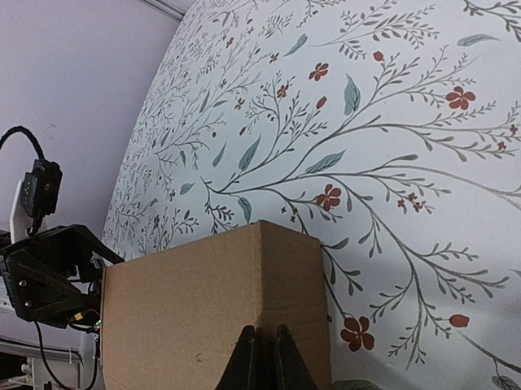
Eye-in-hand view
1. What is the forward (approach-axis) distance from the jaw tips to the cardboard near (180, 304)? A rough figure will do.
~0.03 m
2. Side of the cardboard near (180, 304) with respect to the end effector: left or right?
Left
